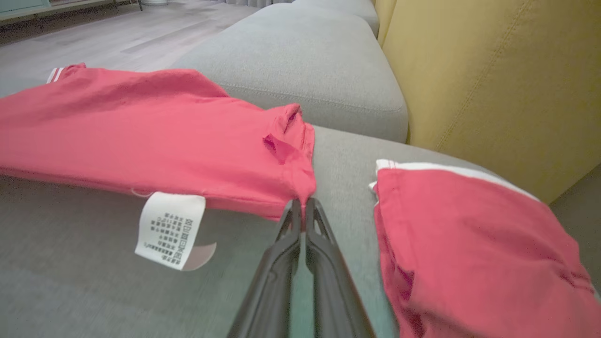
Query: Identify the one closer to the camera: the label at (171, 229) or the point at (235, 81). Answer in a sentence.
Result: That's the label at (171, 229).
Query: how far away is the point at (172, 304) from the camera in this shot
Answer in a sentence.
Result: That's 130 mm.
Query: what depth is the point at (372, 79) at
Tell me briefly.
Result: Roughly 516 mm.
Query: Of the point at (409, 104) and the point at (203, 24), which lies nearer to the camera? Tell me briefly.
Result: Looks like the point at (409, 104).
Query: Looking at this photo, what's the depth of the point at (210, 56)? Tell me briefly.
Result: Estimated at 503 mm.
